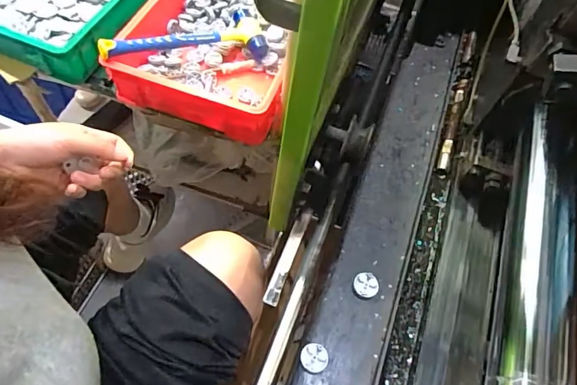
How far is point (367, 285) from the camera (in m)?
0.52
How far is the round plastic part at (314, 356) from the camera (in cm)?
47.6
